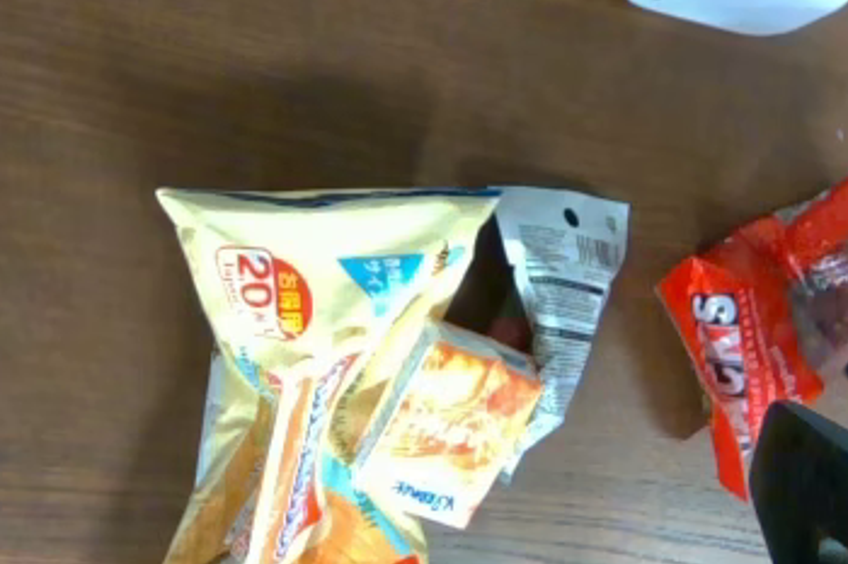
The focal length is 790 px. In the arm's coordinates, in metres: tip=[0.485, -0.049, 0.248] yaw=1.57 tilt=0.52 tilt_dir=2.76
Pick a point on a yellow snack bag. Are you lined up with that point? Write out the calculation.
Yellow snack bag: at (330, 267)
Where the gripper would land: (260, 282)
Offset right in the image ~ 0.026 m
Offset up in the image ~ 0.005 m
Image right, in the arm's axes = (cos(yaw), sin(yaw)) = (cos(1.57), sin(1.57)) = (0.001, 1.000)
Image up, in the arm's axes = (-sin(yaw), cos(yaw)) = (-1.000, 0.001)
Move = offset right * image right + offset up * image up = 0.026 * (0.001, 1.000) + 0.005 * (-1.000, 0.001) = (-0.005, 0.026) m
Target = tip + move = (0.485, -0.049) + (-0.005, 0.026) = (0.480, -0.023) m
Distance to move = sqrt((-0.005)**2 + 0.026**2) = 0.026 m
Lined up (within 0.02 m)? 0.026 >= 0.02, so no
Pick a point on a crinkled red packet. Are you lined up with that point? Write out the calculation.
Crinkled red packet: at (810, 289)
Where the gripper would land: (260, 282)
Offset right in the image ~ 0.245 m
Offset up in the image ~ -0.010 m
Image right, in the arm's axes = (cos(yaw), sin(yaw)) = (cos(1.57), sin(1.57)) = (0.001, 1.000)
Image up, in the arm's axes = (-sin(yaw), cos(yaw)) = (-1.000, 0.001)
Move = offset right * image right + offset up * image up = 0.245 * (0.001, 1.000) + (-0.010) * (-1.000, 0.001) = (0.010, 0.245) m
Target = tip + move = (0.485, -0.049) + (0.010, 0.245) = (0.495, 0.196) m
Distance to move = sqrt(0.010**2 + 0.245**2) = 0.245 m
Lined up (within 0.02 m)? 0.245 >= 0.02, so no
